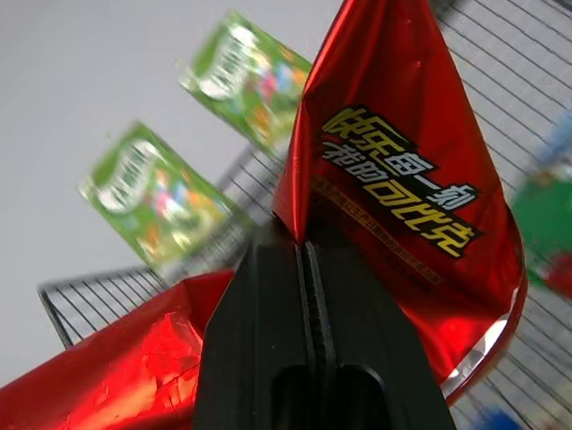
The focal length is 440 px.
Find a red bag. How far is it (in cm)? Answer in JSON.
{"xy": [390, 160], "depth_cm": 9.5}
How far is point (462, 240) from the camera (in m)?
0.108
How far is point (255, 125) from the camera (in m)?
0.320
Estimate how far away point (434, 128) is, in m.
0.088
